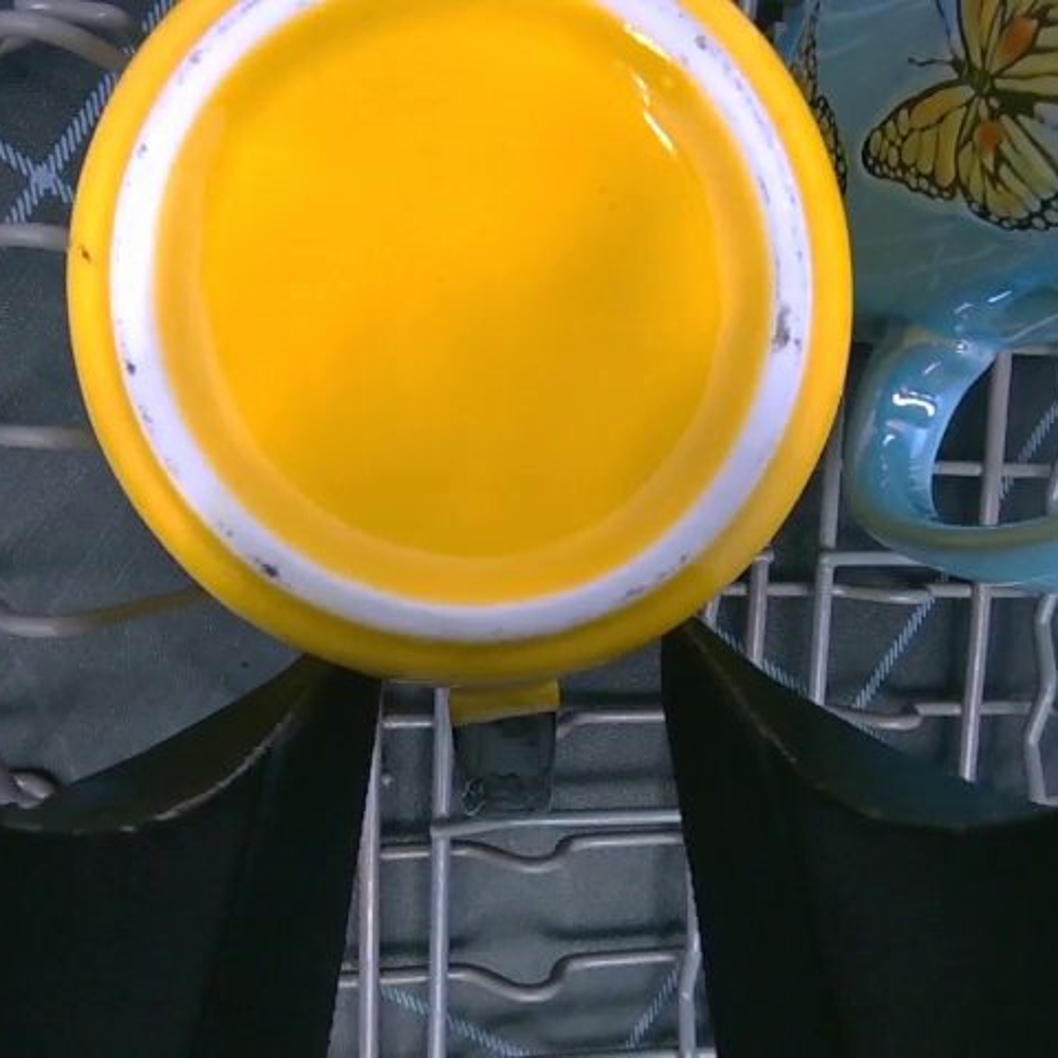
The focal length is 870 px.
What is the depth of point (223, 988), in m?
0.073
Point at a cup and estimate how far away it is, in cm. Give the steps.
Pixel: (461, 292)
Edges: (73, 342), (847, 342)
Size in the image = 847 - 73 = 774 px
Real size: about 8.2 cm
Depth = focal length * real size / size in the image = 870 * 8.2 / 774 = 9.2 cm
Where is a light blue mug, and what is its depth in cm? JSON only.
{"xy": [1039, 153], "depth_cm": 10.5}
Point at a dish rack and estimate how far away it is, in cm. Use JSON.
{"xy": [829, 611], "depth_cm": 19.4}
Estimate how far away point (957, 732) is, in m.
0.208
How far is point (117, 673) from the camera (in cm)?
17.1
